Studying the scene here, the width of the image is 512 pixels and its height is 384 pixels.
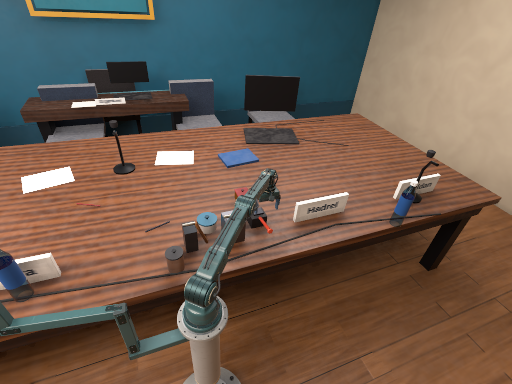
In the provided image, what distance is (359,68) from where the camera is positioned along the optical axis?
15.795 feet

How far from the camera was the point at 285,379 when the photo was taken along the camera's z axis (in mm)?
1684

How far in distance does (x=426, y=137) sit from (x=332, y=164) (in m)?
2.500

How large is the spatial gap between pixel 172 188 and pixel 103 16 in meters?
2.539

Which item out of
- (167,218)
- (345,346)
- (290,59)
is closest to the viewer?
(167,218)

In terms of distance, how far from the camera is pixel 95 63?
3.419m

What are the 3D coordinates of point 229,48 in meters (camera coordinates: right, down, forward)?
(-0.360, -1.947, 3.876)

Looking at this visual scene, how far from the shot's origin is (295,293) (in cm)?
215.9

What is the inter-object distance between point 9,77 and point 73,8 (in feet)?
3.573

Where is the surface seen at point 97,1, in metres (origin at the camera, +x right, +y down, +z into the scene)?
(-1.672, -2.009, 3.013)

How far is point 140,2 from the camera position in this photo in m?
3.149

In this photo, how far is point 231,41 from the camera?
150.95 inches

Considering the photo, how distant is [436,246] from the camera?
2.300 m

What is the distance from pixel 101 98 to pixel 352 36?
3.717 m

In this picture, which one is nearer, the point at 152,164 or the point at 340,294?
the point at 152,164

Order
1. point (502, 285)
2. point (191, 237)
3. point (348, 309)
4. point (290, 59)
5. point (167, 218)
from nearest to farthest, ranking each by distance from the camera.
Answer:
point (191, 237) → point (167, 218) → point (348, 309) → point (502, 285) → point (290, 59)

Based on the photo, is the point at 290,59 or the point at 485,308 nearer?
the point at 485,308

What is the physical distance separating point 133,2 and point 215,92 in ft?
4.651

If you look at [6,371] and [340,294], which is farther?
[340,294]

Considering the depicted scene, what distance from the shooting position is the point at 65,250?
4.490 feet

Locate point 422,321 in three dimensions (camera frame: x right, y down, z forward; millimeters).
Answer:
(1190, 925, 2041)

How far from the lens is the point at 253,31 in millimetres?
3864

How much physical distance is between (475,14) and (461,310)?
3.116 meters
